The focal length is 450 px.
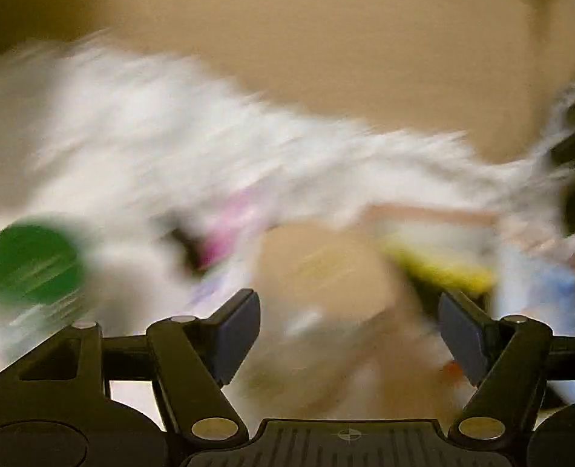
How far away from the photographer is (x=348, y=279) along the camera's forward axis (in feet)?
0.691

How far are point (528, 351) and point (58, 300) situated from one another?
0.624ft

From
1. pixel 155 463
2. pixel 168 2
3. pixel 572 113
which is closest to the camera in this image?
pixel 155 463

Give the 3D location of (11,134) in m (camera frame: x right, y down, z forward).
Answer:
(-0.205, -0.066, 0.281)

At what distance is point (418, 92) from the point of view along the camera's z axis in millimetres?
367

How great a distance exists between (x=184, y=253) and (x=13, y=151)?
15.1cm

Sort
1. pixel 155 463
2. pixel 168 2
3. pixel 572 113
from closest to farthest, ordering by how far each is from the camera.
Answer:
pixel 155 463, pixel 168 2, pixel 572 113

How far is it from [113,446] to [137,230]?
266 millimetres

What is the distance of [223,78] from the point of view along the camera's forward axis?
1.091 ft

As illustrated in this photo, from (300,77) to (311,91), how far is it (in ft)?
0.051

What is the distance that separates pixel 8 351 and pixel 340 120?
0.304 metres

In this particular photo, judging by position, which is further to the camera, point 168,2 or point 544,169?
point 544,169

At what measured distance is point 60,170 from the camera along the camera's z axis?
0.293m

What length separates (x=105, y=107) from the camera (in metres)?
0.294

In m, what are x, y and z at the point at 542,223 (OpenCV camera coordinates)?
(0.234, -0.006, 0.371)

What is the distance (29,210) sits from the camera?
11.39 inches

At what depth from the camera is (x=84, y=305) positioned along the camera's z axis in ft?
0.682

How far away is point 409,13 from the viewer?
322 millimetres

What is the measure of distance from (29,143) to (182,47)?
0.135 metres

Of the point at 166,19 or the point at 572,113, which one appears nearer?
the point at 166,19

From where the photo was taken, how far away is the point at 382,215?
0.334m

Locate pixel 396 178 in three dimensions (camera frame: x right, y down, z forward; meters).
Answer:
(0.095, -0.048, 0.385)
